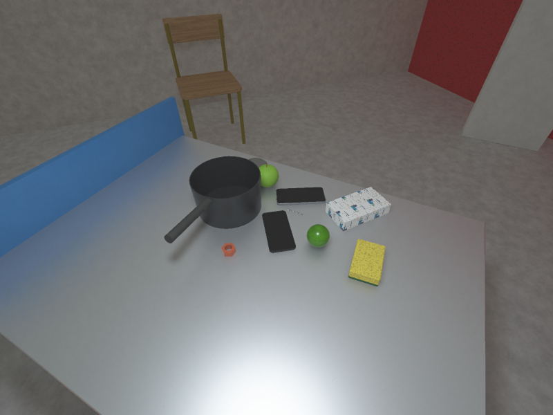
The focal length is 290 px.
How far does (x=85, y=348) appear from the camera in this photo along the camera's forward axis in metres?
0.58

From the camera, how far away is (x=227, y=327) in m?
0.61

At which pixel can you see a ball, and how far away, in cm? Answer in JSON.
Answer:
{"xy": [318, 235], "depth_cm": 72.9}

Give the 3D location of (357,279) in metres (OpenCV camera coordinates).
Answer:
(0.194, 0.171, 0.690)

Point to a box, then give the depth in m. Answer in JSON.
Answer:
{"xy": [357, 208], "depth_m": 0.824}

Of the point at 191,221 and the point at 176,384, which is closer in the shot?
the point at 176,384

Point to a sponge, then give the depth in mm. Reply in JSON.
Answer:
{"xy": [367, 262], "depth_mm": 697}

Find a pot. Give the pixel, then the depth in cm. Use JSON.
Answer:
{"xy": [222, 185], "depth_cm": 95.1}

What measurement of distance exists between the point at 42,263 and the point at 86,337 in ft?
0.91

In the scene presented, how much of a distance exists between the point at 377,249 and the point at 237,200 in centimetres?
37.7

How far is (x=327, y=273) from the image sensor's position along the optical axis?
70.9 cm

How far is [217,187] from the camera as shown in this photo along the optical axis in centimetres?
94.6

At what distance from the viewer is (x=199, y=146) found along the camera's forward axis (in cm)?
114.9

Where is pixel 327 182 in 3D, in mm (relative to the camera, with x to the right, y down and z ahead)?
(171, -85, 973)

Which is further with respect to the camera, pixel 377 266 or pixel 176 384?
pixel 377 266

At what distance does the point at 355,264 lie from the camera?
0.69 metres

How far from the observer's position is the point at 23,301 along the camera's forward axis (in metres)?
0.66

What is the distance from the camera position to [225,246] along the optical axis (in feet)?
2.47

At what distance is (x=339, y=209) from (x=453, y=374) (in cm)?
44.4

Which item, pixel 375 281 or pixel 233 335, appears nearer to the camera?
pixel 233 335

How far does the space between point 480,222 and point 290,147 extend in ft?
5.51
